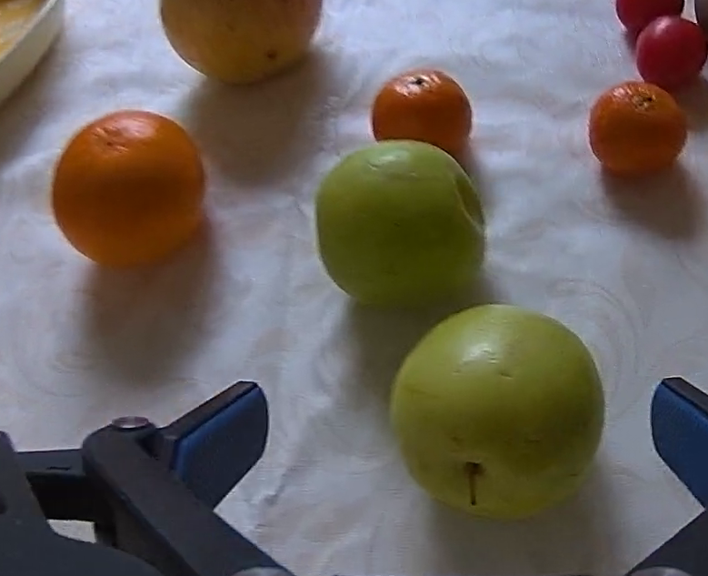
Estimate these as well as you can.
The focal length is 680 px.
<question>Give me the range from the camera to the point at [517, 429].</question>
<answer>5.6 inches</answer>
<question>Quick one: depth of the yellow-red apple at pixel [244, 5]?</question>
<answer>9.5 inches</answer>
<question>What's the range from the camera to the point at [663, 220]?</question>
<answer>8.3 inches</answer>
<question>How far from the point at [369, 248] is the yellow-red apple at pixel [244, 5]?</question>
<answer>4.8 inches</answer>
